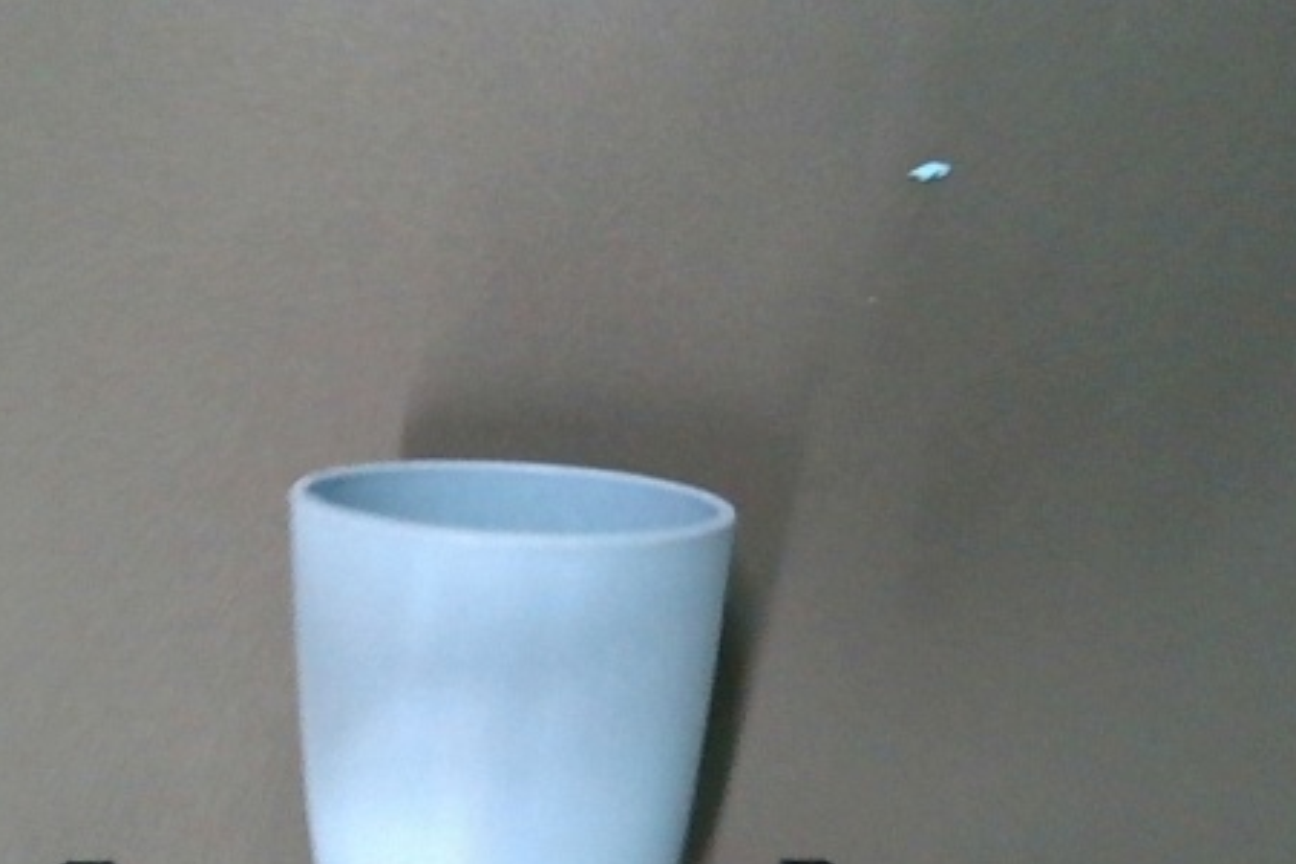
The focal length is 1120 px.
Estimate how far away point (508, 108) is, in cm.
23.4
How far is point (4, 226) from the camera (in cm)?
24.0
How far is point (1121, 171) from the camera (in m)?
0.229
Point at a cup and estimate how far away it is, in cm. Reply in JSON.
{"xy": [508, 620], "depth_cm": 18.2}
